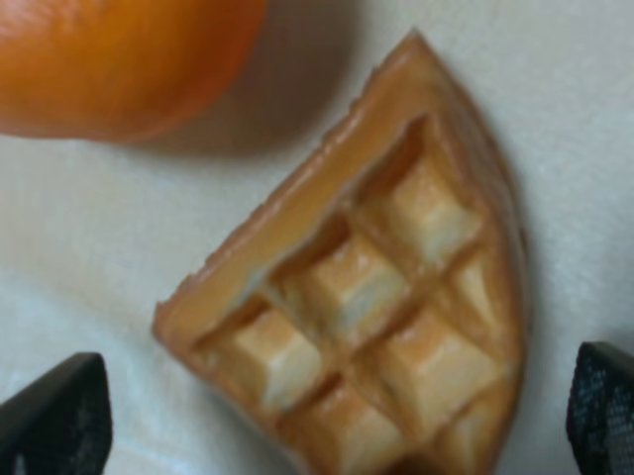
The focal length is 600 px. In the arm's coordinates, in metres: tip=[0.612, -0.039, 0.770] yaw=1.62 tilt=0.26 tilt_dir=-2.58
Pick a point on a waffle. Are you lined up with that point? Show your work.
Waffle: pixel (376, 317)
Spot straight below the gripper: (331, 388)
Gap right in the picture ≈ 0.009 m
Gap up in the picture ≈ 0.017 m
Picture right, in the arm's axes = (cos(yaw), sin(yaw)) = (cos(1.62), sin(1.62)) = (-0.049, 0.999)
Picture up, in the arm's axes = (-sin(yaw), cos(yaw)) = (-0.999, -0.049)
Move = gap right × picture right + gap up × picture up = 0.009 × (-0.049, 0.999) + 0.017 × (-0.999, -0.049) = (-0.017, 0.008) m
Goal = tip + move = (0.612, -0.039) + (-0.017, 0.008) = (0.595, -0.031) m
Distance to move = √((-0.017)² + 0.008²) = 0.019 m
Lined up (within 0.02 m)? 0.019 < 0.02, so yes
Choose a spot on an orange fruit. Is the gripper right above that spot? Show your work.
Orange fruit: pixel (119, 59)
Spot straight below the gripper: (331, 388)
Gap right in the picture ≈ -0.034 m
Gap up in the picture ≈ 0.061 m
Picture right, in the arm's axes = (cos(yaw), sin(yaw)) = (cos(1.62), sin(1.62)) = (-0.049, 0.999)
Picture up, in the arm's axes = (-sin(yaw), cos(yaw)) = (-0.999, -0.049)
Move = gap right × picture right + gap up × picture up = -0.034 × (-0.049, 0.999) + 0.061 × (-0.999, -0.049) = (-0.059, -0.037) m
Goal = tip + move = (0.612, -0.039) + (-0.059, -0.037) = (0.553, -0.076) m
Distance to move = √((-0.059)² + (-0.037)²) = 0.070 m
Lined up (within 0.02 m)? 0.070 ≥ 0.02, so no
